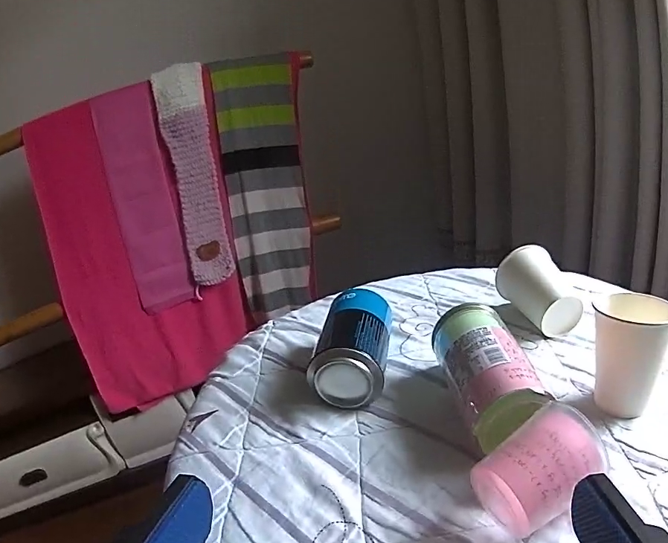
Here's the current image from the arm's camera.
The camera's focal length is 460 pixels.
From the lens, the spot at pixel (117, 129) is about 100 cm away.
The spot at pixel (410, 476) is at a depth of 29 cm.
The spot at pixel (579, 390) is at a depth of 34 cm.
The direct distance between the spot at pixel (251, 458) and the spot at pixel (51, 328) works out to 133 cm.
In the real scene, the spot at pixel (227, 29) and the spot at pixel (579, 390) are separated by 140 cm, point to point.
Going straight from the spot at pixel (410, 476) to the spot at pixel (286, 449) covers 10 cm.
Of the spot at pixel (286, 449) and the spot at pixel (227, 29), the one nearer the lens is the spot at pixel (286, 449).
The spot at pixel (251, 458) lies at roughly 34 cm from the camera.
